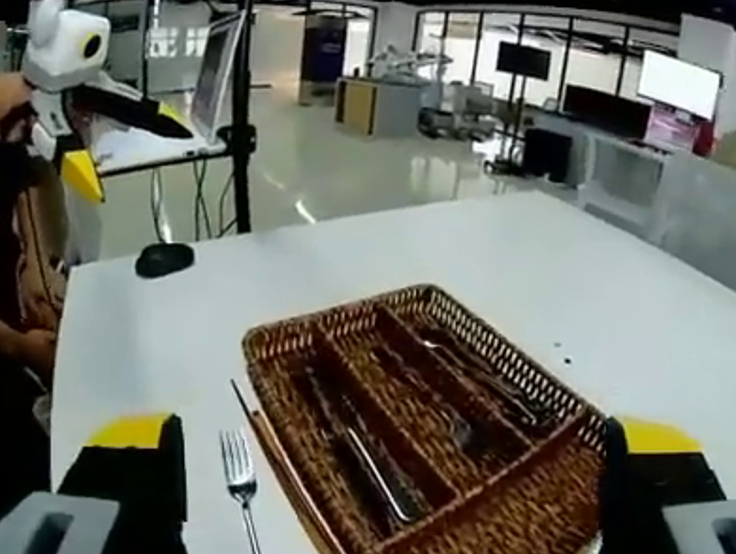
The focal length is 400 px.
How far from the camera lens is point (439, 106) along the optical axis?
18.101 feet

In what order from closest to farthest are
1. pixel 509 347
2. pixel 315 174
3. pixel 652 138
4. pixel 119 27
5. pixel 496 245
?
1. pixel 509 347
2. pixel 496 245
3. pixel 652 138
4. pixel 315 174
5. pixel 119 27

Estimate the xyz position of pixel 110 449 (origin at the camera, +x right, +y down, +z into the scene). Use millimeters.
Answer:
(-65, 45, 78)

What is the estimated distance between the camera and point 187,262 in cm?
58.9

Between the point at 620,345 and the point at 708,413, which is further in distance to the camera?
the point at 620,345

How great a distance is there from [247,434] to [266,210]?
8.862 feet

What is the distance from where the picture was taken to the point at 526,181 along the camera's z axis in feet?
13.364

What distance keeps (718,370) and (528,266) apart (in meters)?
0.420

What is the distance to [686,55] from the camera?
3136 mm

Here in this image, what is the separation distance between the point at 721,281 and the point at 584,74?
206.23 inches

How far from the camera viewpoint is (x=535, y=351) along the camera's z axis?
500 mm

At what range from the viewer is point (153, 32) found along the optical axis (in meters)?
4.819

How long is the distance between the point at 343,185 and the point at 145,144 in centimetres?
285.5

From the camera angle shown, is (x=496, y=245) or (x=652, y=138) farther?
(x=652, y=138)

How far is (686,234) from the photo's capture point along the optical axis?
2.807ft

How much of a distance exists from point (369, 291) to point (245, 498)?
36.5 centimetres

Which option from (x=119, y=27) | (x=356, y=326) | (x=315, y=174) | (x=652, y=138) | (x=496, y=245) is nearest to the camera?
(x=356, y=326)

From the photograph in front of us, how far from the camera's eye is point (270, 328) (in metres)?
0.415

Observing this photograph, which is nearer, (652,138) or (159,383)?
(159,383)

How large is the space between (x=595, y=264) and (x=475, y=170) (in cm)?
381.8

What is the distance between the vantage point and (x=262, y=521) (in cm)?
27.6

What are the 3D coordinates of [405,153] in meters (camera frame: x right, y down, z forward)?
(0.450, -1.485, 4.622)

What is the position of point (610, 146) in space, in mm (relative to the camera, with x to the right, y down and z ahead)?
(1165, -612, 1579)
